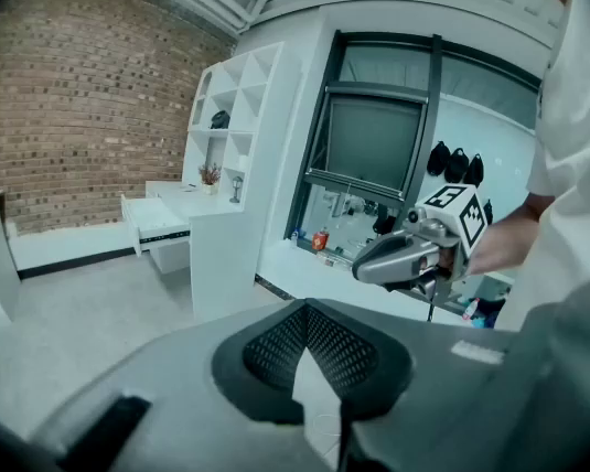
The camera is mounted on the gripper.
[request] What is the depth value of the spot at <362, 291>? Roughly is fine. Say it as you would aloud.
[reply] one hundred twenty-five centimetres
[request] Depth estimate for the spot at <392, 86>, please. Roughly is fine. Say it as you would aloud.
[reply] eighty-nine centimetres
[request] What distance is the spot at <310, 256> from the camera at? Roughly is fine. Say it as you would aloud.
[reply] one hundred forty-eight centimetres
[request] Camera-to-spot at <320, 245> range? Roughly is fine. Say it as you would aloud.
[reply] one hundred fifty-three centimetres
[request] the depth at the spot at <343, 106>? Roughly is fine. Say it as you would aloud.
[reply] one hundred eighteen centimetres
[request] Distance of the spot at <277, 229> from the lens? Roughly is fine. Say it as you would aloud.
[reply] one hundred fifty centimetres
[request] Distance, the spot at <223, 81> to the spot at <277, 229>? Roughly is fine. Say it as you would aloud.
[reply] one hundred forty-eight centimetres
